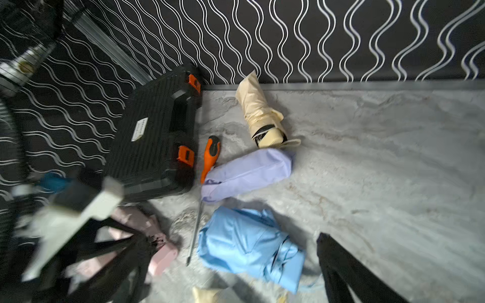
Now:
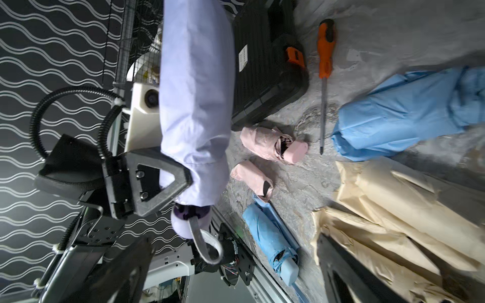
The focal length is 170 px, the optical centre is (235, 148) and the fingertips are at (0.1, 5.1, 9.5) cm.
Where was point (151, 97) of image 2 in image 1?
out of view
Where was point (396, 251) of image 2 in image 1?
out of view
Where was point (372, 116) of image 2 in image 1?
[228, 238]
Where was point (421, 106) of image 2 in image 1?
[254, 254]
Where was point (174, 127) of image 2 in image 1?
out of view
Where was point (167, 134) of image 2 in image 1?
out of view
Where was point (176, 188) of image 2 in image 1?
out of view
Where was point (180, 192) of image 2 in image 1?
out of view
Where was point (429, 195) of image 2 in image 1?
out of view
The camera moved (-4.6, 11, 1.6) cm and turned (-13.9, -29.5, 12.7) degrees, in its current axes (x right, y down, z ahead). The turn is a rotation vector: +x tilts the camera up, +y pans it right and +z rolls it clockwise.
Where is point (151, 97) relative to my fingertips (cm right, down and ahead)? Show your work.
In image 1: out of view, so can't triangulate
Estimated depth ≈ 20.5 cm
Right of the camera ≈ -10.1 cm
Down from the camera ≈ -5.8 cm
From the fingertips = (right, down, depth) - fingertips = (-10.1, -5.8, 20.5) - (0.1, 5.1, 9.5) = (-10.2, -10.9, 11.0) cm
Between the fingers? no
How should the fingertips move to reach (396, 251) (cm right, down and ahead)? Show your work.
In image 1: out of view, so can't triangulate
Estimated depth ≈ 22.8 cm
Right of the camera ≈ 21.8 cm
Down from the camera ≈ 12.9 cm
From the fingertips = (right, down, depth) - fingertips = (21.8, 12.9, 22.8) - (0.1, 5.1, 9.5) = (21.7, 7.8, 13.3) cm
Between the fingers? no
